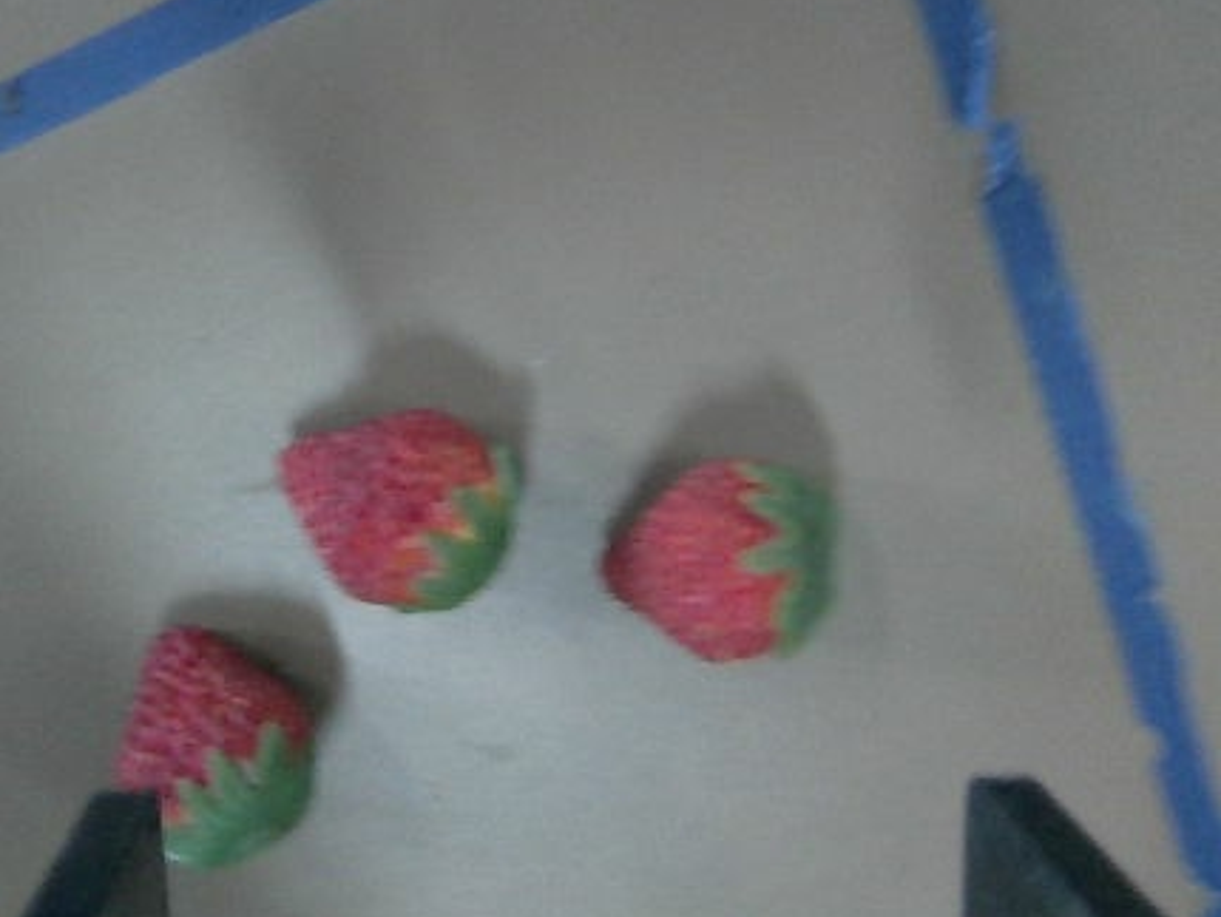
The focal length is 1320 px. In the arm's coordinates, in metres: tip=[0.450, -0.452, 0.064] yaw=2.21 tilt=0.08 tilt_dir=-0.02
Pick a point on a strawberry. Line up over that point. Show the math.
Strawberry: at (404, 498)
Where the gripper would land: (549, 622)
Gap right in the picture ~ -0.022 m
Gap up in the picture ~ 0.029 m
Picture right, in the arm's axes = (cos(yaw), sin(yaw)) = (cos(2.21), sin(2.21)) = (-0.597, 0.803)
Picture up, in the arm's axes = (-sin(yaw), cos(yaw)) = (-0.803, -0.597)
Move = gap right * picture right + gap up * picture up = -0.022 * (-0.597, 0.803) + 0.029 * (-0.803, -0.597) = (-0.010, -0.035) m
Target = tip + move = (0.450, -0.452) + (-0.010, -0.035) = (0.440, -0.487) m
Length of the move = sqrt((-0.010)**2 + (-0.035)**2) = 0.036 m
Already lined up (within 0.02 m)? 0.036 >= 0.02, so no
